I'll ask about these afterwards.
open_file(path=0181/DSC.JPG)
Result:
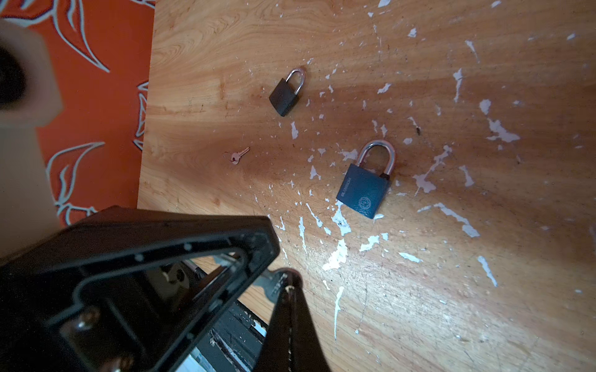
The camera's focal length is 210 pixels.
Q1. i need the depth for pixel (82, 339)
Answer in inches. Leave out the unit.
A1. 2.7

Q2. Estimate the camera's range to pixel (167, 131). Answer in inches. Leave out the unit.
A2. 17.9

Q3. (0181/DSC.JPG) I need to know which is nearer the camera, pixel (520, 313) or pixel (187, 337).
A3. pixel (187, 337)

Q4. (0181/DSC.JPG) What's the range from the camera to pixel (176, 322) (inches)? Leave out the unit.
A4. 3.4

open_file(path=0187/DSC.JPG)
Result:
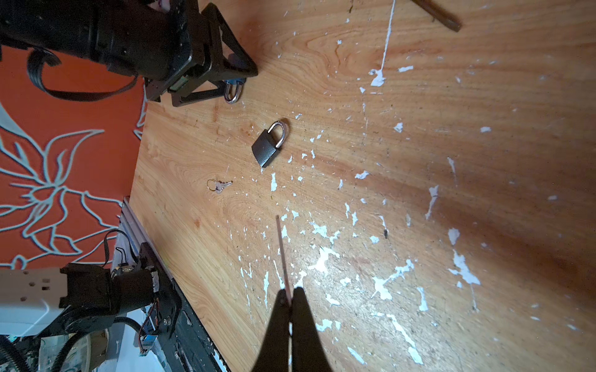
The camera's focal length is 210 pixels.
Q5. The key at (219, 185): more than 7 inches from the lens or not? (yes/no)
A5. Yes.

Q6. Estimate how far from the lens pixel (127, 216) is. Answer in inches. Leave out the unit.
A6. 22.6

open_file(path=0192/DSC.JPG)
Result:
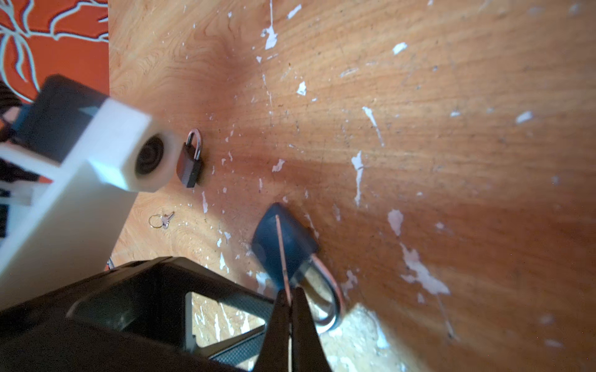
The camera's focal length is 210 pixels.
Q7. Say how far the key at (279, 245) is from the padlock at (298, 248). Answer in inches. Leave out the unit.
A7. 0.4

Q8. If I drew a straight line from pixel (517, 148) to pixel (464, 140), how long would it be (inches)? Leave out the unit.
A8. 0.5

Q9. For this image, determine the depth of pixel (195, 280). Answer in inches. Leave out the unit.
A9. 4.6

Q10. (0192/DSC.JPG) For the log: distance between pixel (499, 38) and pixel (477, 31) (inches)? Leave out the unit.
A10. 0.3

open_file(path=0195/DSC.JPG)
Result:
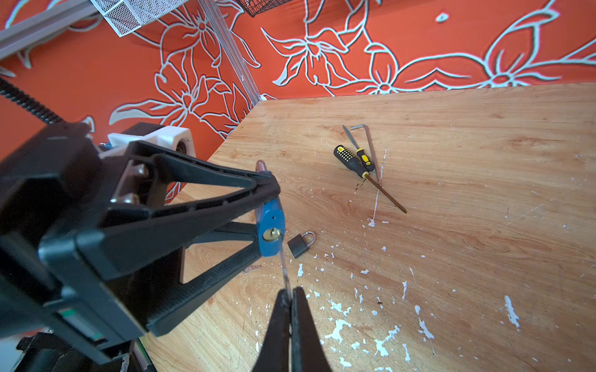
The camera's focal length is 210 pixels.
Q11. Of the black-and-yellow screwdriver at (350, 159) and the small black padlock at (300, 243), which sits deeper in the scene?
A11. black-and-yellow screwdriver

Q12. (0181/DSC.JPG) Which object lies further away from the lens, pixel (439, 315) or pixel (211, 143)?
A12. pixel (211, 143)

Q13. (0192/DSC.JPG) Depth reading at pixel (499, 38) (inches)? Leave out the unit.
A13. 2.6

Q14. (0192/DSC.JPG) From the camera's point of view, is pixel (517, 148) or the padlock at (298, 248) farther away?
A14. padlock at (298, 248)

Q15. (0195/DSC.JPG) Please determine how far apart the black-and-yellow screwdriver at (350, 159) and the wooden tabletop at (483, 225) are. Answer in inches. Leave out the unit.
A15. 8.8

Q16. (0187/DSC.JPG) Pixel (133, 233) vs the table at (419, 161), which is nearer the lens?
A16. table at (419, 161)

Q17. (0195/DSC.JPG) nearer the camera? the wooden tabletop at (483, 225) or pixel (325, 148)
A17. wooden tabletop at (483, 225)

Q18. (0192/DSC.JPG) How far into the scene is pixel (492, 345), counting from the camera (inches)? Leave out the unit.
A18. 2.7

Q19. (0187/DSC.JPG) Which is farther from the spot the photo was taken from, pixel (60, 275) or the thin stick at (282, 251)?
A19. pixel (60, 275)

